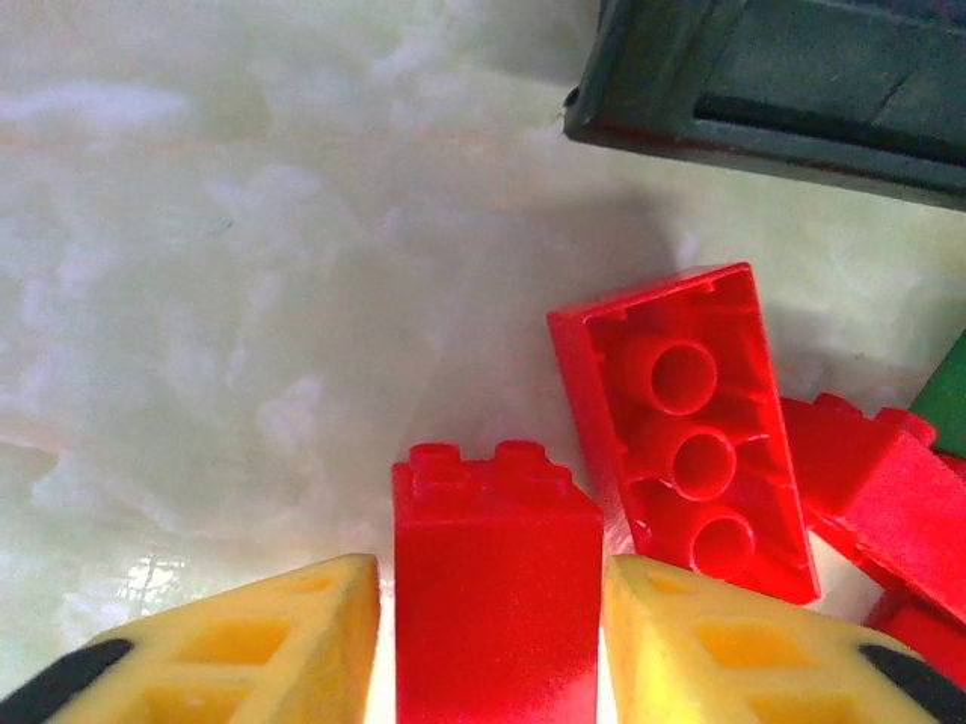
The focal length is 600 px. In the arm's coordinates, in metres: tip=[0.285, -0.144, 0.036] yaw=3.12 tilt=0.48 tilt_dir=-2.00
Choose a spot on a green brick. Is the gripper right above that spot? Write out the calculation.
Green brick: pixel (941, 403)
Where the gripper would land: (489, 546)
Gap right in the picture ≈ 0.104 m
Gap up in the picture ≈ 0.019 m
Picture right, in the arm's axes = (cos(yaw), sin(yaw)) = (cos(3.12), sin(3.12)) = (-1.000, 0.022)
Picture up, in the arm's axes = (-sin(yaw), cos(yaw)) = (-0.022, -1.000)
Move = gap right · picture right + gap up · picture up = 0.104 · (-1.000, 0.022) + 0.019 · (-0.022, -1.000) = (-0.104, -0.017) m
Target = tip + move = (0.285, -0.144) + (-0.104, -0.017) = (0.181, -0.161) m
Distance to move = √((-0.104)² + (-0.017)²) = 0.105 m
Lined up (within 0.02 m)? 0.105 ≥ 0.02, so no
